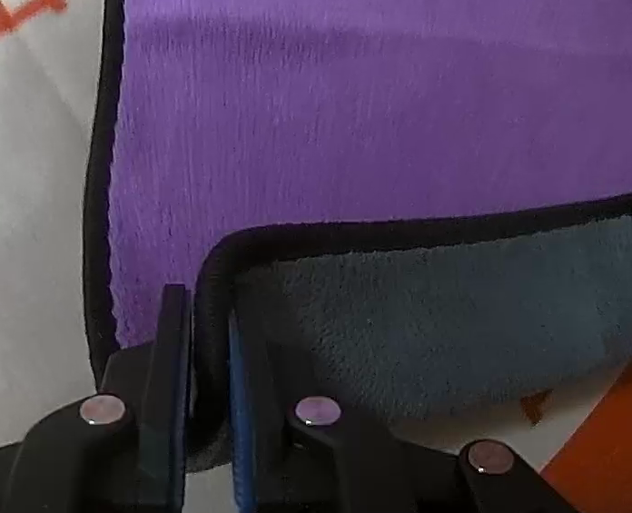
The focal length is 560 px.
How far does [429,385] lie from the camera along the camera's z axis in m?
0.139

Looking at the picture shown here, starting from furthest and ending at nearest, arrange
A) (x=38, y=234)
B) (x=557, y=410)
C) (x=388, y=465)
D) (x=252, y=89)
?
(x=557, y=410), (x=252, y=89), (x=38, y=234), (x=388, y=465)

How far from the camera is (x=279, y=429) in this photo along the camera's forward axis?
78mm

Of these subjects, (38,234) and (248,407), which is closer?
(248,407)

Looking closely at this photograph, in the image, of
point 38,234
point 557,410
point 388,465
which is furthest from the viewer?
point 557,410

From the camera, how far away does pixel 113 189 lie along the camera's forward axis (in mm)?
165

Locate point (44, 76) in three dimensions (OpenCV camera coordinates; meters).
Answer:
(-0.092, -0.060, 0.168)

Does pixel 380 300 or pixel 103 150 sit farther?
pixel 103 150

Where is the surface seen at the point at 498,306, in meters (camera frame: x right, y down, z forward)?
(0.051, 0.015, 0.150)

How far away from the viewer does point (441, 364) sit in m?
0.141

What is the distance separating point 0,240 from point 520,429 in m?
0.195

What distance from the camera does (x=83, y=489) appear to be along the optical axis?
62 mm

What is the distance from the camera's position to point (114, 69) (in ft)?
0.559

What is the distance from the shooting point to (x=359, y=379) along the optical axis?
5.27 inches

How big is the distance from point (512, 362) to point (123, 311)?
113 millimetres

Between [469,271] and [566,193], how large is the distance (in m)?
0.091

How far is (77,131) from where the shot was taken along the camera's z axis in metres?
0.168

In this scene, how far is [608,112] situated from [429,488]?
0.708ft

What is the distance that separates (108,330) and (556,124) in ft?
0.618

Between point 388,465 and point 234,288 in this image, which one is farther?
point 234,288

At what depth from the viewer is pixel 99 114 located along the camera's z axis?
167 mm

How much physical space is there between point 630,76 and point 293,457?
254 mm

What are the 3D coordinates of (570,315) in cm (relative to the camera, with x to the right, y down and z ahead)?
(7.8, 2.0, 15.7)
